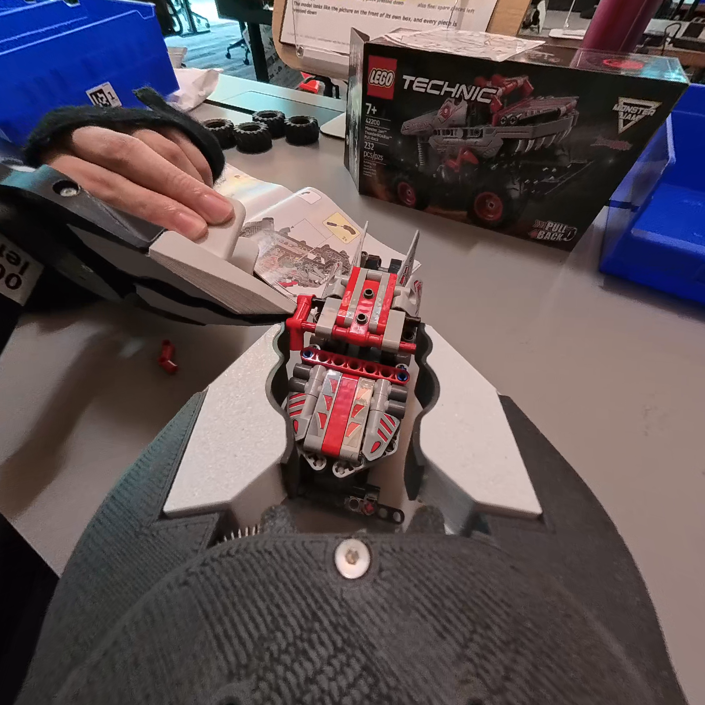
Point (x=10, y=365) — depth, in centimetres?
22.6 centimetres.

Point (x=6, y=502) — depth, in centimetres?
17.1 centimetres.

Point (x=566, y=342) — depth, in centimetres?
25.1 centimetres.

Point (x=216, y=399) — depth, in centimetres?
8.7 centimetres.

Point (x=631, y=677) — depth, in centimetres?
4.1 centimetres.

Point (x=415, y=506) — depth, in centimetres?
17.6 centimetres.

